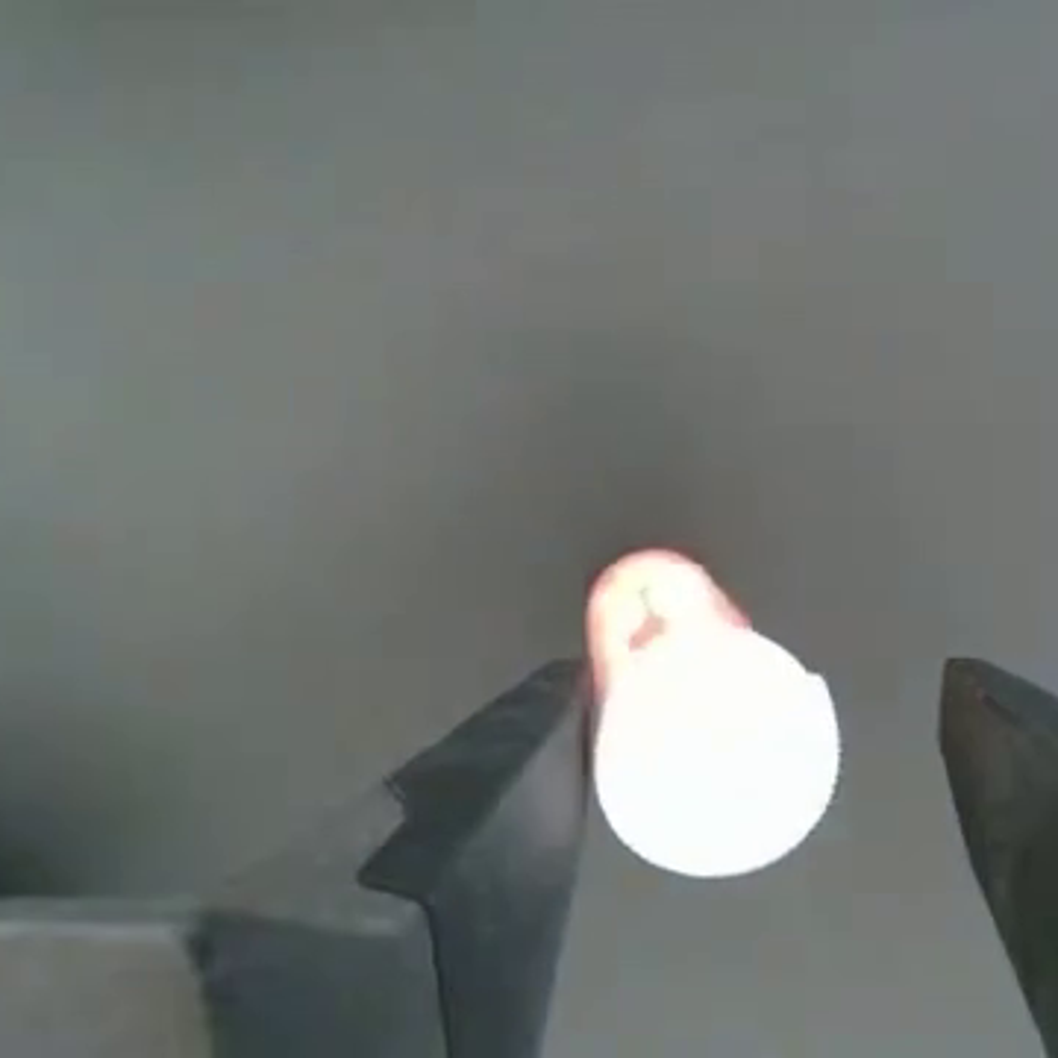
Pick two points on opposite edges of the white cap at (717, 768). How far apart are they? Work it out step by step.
Real span ≈ 2.8 cm
Edges: (717, 627), (717, 877)
Apparent span = 877 - 627 = 250 px
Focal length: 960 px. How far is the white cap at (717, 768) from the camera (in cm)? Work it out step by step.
Depth = focal length × real span / apparent span = 960 × 2.8 / 250 = 10.8 cm
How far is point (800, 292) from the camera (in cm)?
16.0
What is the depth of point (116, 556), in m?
0.155
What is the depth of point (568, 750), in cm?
9.1
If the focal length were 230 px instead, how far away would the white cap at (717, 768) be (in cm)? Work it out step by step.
Depth = focal length × real span / apparent span = 230 × 2.8 / 250 = 2.6 cm
